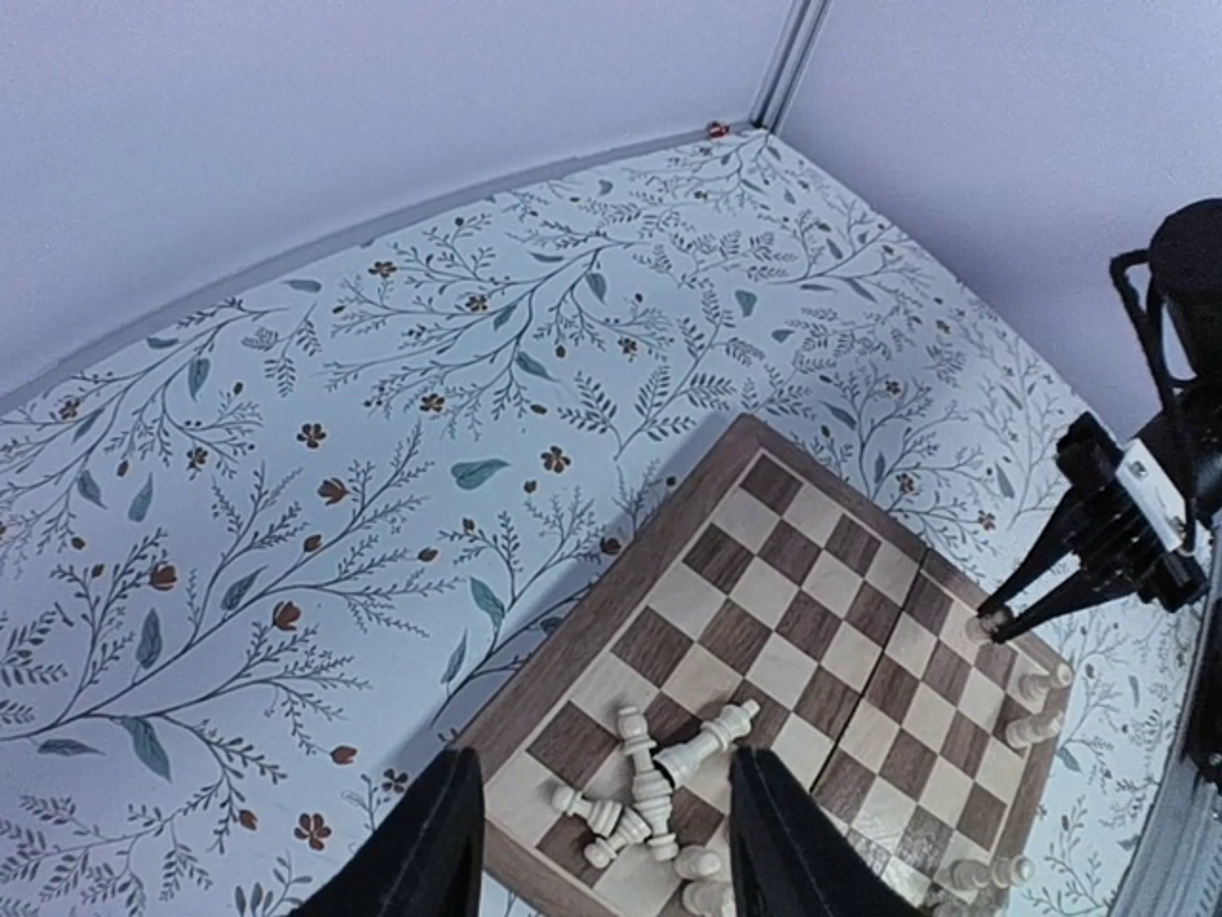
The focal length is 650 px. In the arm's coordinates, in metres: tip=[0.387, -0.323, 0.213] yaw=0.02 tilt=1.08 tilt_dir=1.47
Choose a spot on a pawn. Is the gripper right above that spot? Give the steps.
Pawn: pixel (697, 864)
Spot straight below the gripper: (513, 823)
Gap right in the picture: about 0.078 m
Gap up in the picture: about -0.018 m
Picture right, in the arm's axes = (cos(yaw), sin(yaw)) = (cos(0.02), sin(0.02)) = (1.000, 0.020)
Picture up, in the arm's axes = (-sin(yaw), cos(yaw)) = (-0.020, 1.000)
Move = gap right * picture right + gap up * picture up = 0.078 * (1.000, 0.020) + (-0.018) * (-0.020, 1.000) = (0.078, -0.016) m
Goal = tip + move = (0.387, -0.323) + (0.078, -0.016) = (0.465, -0.339) m
Distance to move = sqrt(0.078^2 + (-0.016)^2) = 0.080 m
Lined up (within 0.02 m)? 0.080 >= 0.02, so no
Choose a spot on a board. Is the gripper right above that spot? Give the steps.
Board: pixel (770, 587)
Spot straight below the gripper: (513, 823)
Gap right in the picture: about 0.125 m
Gap up in the picture: about 0.120 m
Picture right, in the arm's axes = (cos(yaw), sin(yaw)) = (cos(0.02), sin(0.02)) = (1.000, 0.020)
Picture up, in the arm's axes = (-sin(yaw), cos(yaw)) = (-0.020, 1.000)
Move = gap right * picture right + gap up * picture up = 0.125 * (1.000, 0.020) + 0.120 * (-0.020, 1.000) = (0.123, 0.122) m
Goal = tip + move = (0.387, -0.323) + (0.123, 0.122) = (0.510, -0.201) m
Distance to move = sqrt(0.123^2 + 0.122^2) = 0.173 m
Lined up (within 0.02 m)? 0.173 >= 0.02, so no
